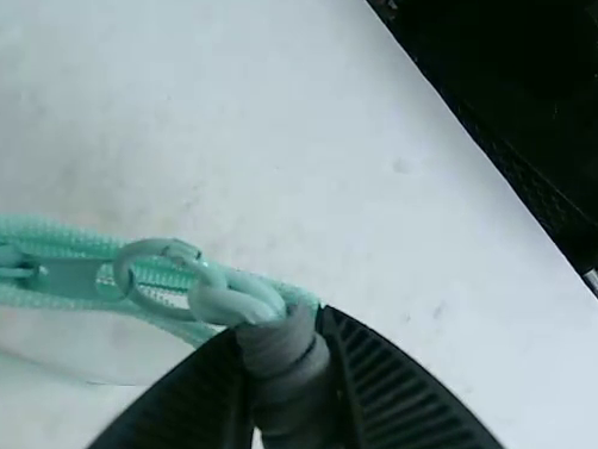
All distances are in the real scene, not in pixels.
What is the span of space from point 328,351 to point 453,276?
0.364 metres

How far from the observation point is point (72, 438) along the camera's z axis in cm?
30.0

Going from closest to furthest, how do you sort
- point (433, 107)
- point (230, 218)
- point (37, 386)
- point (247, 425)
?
point (247, 425) < point (37, 386) < point (230, 218) < point (433, 107)

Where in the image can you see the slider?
[11,262]

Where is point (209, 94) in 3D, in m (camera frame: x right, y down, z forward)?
(-0.071, -0.103, 0.437)

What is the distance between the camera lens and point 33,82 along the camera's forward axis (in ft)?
1.249

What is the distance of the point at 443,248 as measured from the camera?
0.468 metres

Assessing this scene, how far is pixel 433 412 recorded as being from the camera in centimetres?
9.4

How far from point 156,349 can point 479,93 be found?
1.688 feet

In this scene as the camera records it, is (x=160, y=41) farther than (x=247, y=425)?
Yes

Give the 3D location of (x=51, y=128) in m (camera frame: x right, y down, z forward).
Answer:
(-0.163, -0.064, 0.372)

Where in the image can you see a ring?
(154, 270)

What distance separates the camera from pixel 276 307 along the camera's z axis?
120mm

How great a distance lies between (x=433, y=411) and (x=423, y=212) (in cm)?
39.5

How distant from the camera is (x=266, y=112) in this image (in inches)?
17.84

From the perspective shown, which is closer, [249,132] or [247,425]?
[247,425]

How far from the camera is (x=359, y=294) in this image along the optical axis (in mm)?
412

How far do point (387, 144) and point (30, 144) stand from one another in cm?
28.8

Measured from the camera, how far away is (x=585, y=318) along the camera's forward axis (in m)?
0.506
